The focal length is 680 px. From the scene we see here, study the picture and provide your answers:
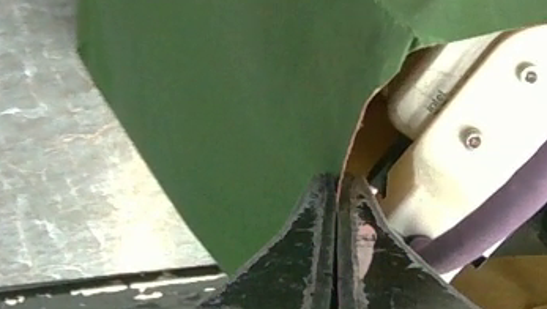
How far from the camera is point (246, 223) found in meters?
0.178

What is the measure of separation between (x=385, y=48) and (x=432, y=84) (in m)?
0.043

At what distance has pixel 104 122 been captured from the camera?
38.2 cm

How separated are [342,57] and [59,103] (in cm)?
27.0

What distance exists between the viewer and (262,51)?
0.533ft

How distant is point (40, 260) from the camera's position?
0.390 metres

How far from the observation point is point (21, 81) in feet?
1.176

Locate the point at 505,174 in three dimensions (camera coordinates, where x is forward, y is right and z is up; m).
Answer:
(0.157, 0.055, -0.005)

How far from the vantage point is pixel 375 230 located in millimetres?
110

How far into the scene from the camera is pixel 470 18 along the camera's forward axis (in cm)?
12.3

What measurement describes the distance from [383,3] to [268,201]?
0.064m

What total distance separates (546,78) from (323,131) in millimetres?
55

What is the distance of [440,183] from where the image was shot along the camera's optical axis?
0.159m

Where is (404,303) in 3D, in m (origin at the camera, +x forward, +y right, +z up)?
(0.082, 0.016, -0.018)

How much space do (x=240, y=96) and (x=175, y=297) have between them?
278mm

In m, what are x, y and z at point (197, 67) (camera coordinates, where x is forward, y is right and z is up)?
(0.201, -0.021, 0.026)

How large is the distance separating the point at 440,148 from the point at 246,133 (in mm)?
49

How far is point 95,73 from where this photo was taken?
32.3 cm
